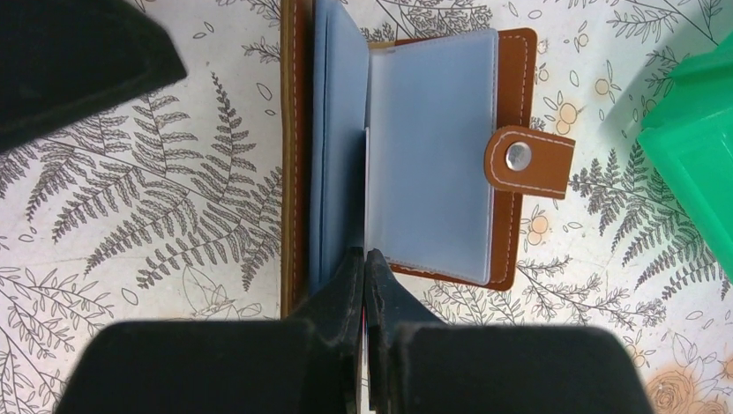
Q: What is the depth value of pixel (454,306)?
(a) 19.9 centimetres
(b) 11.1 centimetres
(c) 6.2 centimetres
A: (a)
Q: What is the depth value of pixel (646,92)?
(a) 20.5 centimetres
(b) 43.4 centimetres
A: (a)
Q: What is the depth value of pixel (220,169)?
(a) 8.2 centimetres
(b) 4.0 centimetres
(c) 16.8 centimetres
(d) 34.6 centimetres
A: (c)
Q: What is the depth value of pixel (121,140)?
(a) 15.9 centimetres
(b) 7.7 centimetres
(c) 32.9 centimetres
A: (a)
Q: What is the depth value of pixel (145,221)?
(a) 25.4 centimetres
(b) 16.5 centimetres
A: (b)
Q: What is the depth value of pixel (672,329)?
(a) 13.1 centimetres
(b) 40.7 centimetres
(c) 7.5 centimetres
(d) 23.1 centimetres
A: (d)
